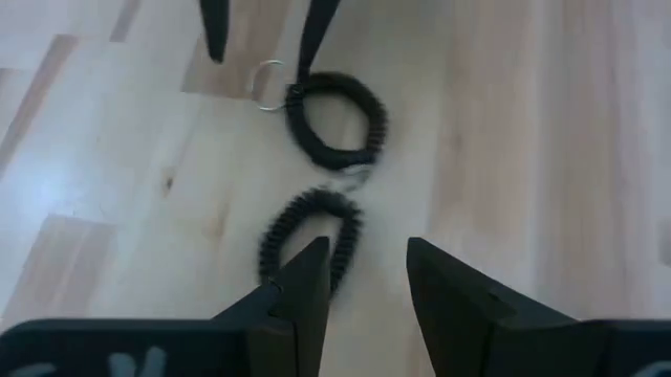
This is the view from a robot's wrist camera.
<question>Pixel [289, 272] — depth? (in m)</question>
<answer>0.079 m</answer>
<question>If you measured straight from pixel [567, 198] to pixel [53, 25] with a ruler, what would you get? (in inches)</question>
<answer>11.1 in</answer>
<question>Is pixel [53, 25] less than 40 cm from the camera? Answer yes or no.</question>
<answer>yes</answer>
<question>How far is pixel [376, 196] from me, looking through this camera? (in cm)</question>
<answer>14.9 cm</answer>
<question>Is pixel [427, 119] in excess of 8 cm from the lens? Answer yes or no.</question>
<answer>yes</answer>
